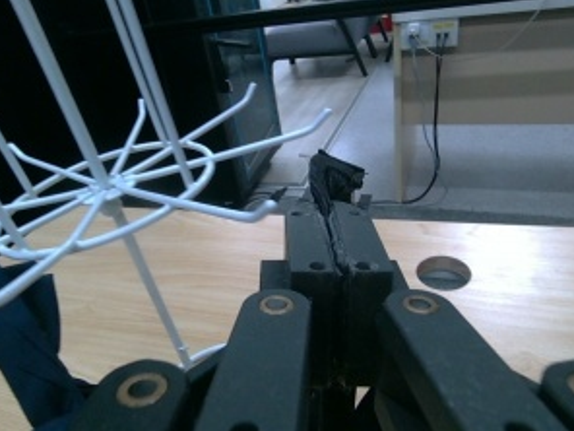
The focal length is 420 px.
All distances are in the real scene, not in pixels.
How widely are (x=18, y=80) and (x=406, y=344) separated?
4.665 ft

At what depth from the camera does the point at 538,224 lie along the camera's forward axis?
4.638 feet

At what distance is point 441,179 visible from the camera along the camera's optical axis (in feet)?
5.705

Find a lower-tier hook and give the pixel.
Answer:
[255,214]

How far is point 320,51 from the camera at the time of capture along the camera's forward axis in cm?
292.3

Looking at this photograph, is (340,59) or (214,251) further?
(340,59)

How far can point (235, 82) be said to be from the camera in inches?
63.53

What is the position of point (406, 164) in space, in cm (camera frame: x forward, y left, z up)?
(165.0, -46.7, 20.2)

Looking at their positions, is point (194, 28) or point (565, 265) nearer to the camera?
point (565, 265)

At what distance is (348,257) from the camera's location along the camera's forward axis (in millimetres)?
84

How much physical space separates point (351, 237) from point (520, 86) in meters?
1.421

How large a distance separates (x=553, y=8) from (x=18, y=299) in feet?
4.593

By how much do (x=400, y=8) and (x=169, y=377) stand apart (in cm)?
103.0

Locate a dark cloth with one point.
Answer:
[16,334]

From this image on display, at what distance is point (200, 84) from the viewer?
1.409 metres

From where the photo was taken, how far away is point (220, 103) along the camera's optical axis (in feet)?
4.893

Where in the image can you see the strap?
(336, 181)

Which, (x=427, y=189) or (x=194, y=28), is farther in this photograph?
(x=427, y=189)

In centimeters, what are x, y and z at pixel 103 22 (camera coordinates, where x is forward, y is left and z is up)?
(125.3, 54.5, 57.5)

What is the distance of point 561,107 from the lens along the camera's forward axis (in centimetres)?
126.8
